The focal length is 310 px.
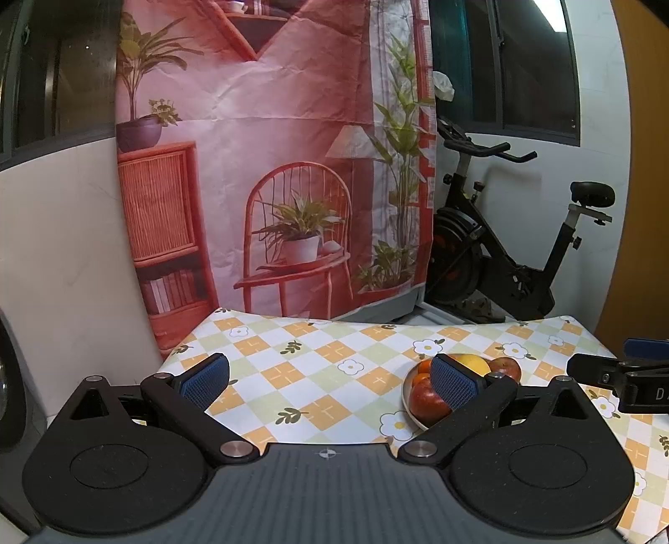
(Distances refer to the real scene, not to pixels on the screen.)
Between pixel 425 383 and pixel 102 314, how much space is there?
1.116 metres

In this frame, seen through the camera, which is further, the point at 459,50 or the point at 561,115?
the point at 459,50

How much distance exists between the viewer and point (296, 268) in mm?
1047

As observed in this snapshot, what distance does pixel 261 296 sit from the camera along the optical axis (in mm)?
1001

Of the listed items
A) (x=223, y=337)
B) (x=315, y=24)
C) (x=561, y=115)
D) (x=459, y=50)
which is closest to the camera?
(x=223, y=337)

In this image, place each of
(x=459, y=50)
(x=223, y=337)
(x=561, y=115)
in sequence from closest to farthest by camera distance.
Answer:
(x=223, y=337) → (x=561, y=115) → (x=459, y=50)

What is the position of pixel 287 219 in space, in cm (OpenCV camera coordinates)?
(-12.9, -19.8, 96.7)

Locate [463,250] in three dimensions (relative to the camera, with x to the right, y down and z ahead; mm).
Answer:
(633, -149, 1374)

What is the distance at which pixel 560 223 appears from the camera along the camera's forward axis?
1179 mm

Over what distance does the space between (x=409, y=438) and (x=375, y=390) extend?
0.108 m

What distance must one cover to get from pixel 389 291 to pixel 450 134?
0.774m

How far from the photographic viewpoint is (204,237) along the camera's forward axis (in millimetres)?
816

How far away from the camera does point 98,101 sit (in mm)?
734

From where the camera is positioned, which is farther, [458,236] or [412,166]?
[458,236]

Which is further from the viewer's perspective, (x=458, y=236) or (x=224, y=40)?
(x=458, y=236)

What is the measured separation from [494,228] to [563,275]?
1.500 ft

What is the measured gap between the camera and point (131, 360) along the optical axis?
1.042m

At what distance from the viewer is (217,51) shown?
64.6cm

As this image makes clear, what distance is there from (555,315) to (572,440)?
1689 mm

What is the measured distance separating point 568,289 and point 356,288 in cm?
109.3

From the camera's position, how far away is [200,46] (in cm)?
61.1

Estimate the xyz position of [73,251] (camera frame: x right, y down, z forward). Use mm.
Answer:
(-890, -108, 817)

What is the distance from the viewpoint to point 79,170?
752mm
